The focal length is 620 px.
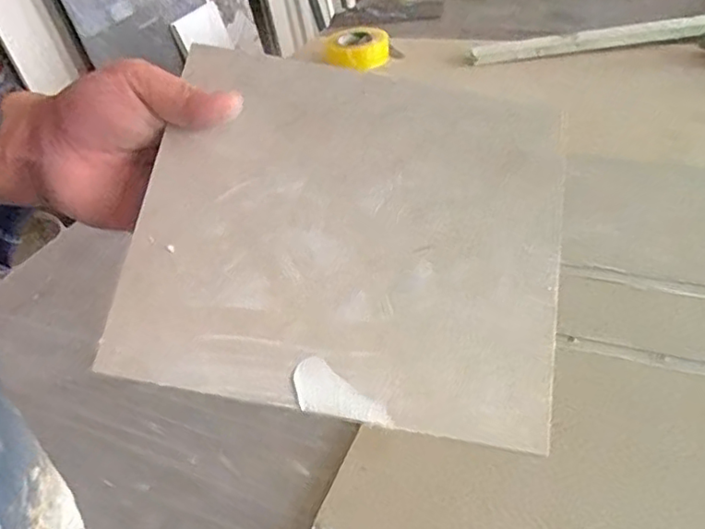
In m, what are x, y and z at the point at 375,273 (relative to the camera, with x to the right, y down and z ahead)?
(0.012, 0.005, 0.329)

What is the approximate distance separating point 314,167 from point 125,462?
1.215 feet

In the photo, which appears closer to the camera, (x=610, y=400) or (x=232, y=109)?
(x=232, y=109)

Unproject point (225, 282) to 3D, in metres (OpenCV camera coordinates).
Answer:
(-0.066, 0.009, 0.320)

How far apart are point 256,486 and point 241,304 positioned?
275 millimetres

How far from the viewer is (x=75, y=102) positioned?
33.7cm

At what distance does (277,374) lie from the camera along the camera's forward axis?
0.986ft

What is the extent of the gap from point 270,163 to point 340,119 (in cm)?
4.8

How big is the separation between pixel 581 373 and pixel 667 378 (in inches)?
2.86

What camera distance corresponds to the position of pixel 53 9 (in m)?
1.833

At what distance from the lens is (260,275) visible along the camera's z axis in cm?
32.3

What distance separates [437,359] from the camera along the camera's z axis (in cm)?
31.3

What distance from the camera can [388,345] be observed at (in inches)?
12.38

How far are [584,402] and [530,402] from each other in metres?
0.291

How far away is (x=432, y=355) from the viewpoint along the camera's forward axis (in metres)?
0.314

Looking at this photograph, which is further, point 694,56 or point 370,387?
point 694,56

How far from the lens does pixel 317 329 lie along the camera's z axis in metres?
0.313

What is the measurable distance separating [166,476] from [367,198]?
1.148ft

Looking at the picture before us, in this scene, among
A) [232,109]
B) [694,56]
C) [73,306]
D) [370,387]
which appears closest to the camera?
[370,387]

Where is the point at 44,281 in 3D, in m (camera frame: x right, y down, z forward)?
(-0.403, 0.021, 0.789)

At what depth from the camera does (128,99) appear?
1.088 ft

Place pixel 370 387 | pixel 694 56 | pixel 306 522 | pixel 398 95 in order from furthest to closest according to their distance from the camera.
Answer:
pixel 694 56, pixel 306 522, pixel 398 95, pixel 370 387
